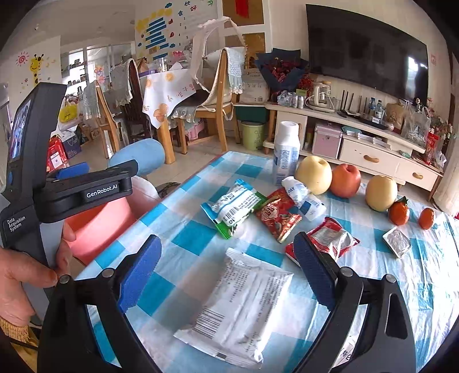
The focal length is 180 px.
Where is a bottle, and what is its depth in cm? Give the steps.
Location: (285, 156)
Endpoints: (273, 153), (299, 154)
Span in the image = √((299 - 273)² + (154 - 153)²) = 26 px
Real span ≈ 5.2 cm
Distance from the camera = focal length · real span / span in the image = 180 · 5.2 / 26 = 36.0 cm
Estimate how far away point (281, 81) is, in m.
1.131
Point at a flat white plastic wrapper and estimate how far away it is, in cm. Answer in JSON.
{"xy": [238, 307], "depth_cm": 15.9}
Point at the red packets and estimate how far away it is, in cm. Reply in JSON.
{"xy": [277, 217], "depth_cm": 26.8}
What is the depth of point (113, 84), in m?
1.108
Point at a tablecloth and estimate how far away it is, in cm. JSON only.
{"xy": [195, 238], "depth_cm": 26.8}
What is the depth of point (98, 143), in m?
2.354
